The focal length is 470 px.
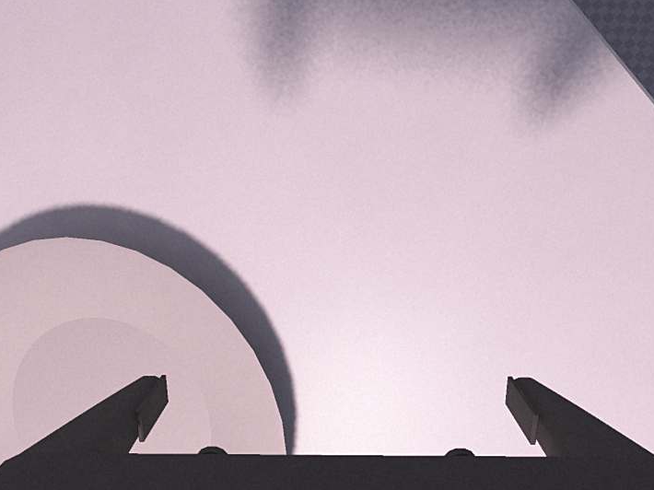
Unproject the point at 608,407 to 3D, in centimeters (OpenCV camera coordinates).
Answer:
(12.4, 7.2, 20.9)

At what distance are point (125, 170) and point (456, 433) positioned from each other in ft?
0.665

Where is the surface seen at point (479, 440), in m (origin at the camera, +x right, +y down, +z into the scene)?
(0.071, 0.092, 0.222)

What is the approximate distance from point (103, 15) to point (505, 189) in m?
0.199

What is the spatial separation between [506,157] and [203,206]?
139 millimetres

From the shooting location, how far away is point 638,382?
0.674ft

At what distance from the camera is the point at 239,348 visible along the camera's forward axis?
21.5 centimetres

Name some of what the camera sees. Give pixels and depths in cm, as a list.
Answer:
- plate [114, 337]: 24.3 cm

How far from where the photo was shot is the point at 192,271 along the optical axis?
234 mm

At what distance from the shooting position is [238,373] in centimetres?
22.1

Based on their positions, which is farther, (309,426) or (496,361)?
(309,426)

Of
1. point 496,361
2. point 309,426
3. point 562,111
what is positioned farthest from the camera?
point 309,426

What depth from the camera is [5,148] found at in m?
0.241

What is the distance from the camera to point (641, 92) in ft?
0.616

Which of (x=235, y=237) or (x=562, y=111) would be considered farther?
(x=235, y=237)

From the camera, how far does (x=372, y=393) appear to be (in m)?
0.228

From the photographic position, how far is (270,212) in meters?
0.222

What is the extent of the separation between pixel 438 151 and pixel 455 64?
0.036 m
